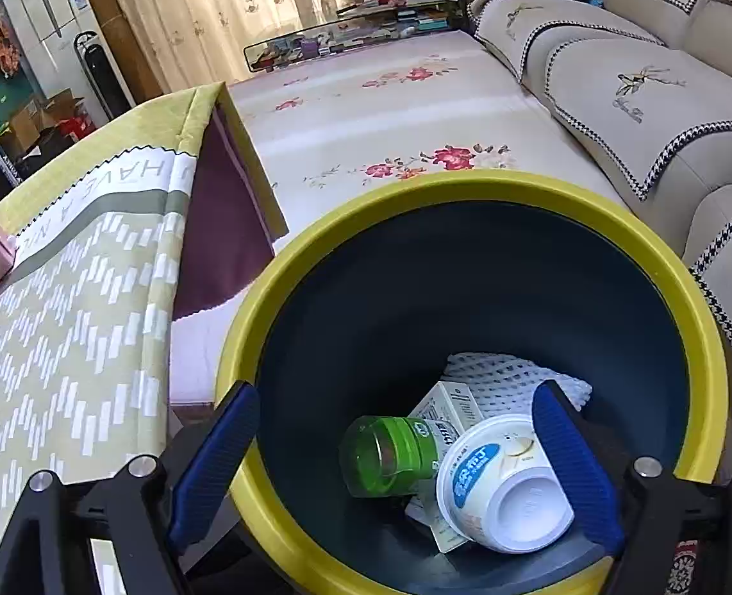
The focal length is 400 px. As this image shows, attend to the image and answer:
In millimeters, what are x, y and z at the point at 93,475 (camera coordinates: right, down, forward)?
(-102, 66, 109)

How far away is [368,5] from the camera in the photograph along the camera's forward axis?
6.535 ft

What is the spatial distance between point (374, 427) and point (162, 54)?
119.09 inches

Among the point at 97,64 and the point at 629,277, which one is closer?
the point at 629,277

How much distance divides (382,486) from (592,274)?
7.43 inches

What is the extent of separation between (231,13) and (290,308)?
9.343ft

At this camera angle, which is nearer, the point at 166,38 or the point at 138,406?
the point at 138,406

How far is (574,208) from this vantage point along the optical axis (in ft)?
0.659

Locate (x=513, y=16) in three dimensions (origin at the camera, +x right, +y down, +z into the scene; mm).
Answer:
(546, -1077, 1152)

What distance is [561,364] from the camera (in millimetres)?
272

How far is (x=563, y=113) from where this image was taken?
3.081 ft

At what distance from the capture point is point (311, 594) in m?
0.115

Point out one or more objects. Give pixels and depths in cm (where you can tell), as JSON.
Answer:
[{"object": "small carton", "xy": [450, 409], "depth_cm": 28.4}, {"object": "green bottle", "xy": [391, 452], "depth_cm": 23.7}, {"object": "beige sofa", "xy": [718, 119]}, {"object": "yellow-rimmed dark bin", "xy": [481, 197], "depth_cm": 23.0}, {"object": "white cup", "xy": [500, 485], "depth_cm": 19.0}]

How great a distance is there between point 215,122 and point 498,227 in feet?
1.033

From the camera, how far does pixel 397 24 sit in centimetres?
192.9

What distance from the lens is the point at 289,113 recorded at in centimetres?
154.6

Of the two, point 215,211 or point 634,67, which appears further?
point 634,67

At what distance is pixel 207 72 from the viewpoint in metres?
2.360
